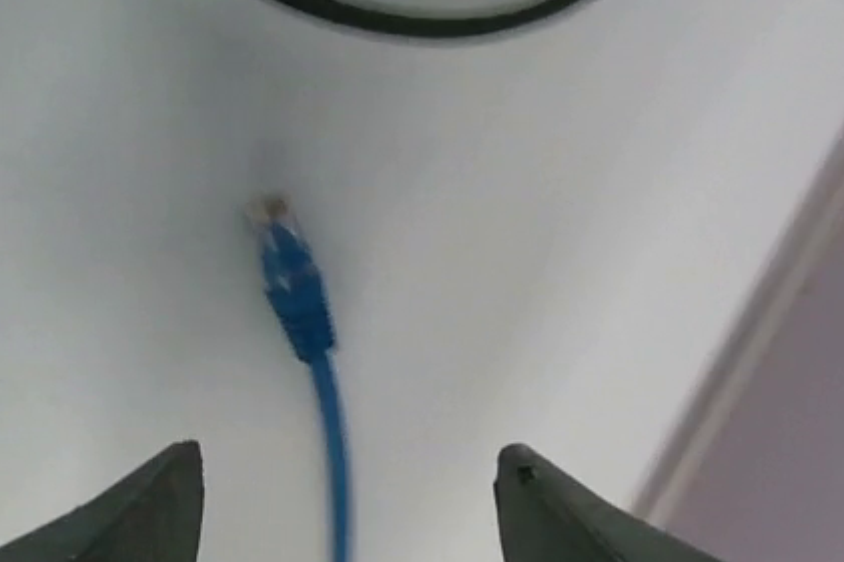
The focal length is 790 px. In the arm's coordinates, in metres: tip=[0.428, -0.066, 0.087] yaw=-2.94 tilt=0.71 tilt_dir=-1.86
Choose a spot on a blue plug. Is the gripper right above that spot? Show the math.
Blue plug: at (289, 273)
Going straight down, the gripper lands at: (256, 369)
Error right in the picture ~ 0.008 m
Error up in the picture ~ 0.025 m
Picture right, in the arm's axes = (cos(yaw), sin(yaw)) = (cos(-2.94), sin(-2.94)) = (-0.980, -0.200)
Picture up, in the arm's axes = (-sin(yaw), cos(yaw)) = (0.200, -0.980)
Move = error right * picture right + error up * picture up = 0.008 * (-0.980, -0.200) + 0.025 * (0.200, -0.980) = (-0.003, -0.026) m
Target = tip + move = (0.428, -0.066) + (-0.003, -0.026) = (0.425, -0.092) m
Distance to move = sqrt((-0.003)**2 + (-0.026)**2) = 0.026 m
Lined up (within 0.02 m)? 0.026 >= 0.02, so no
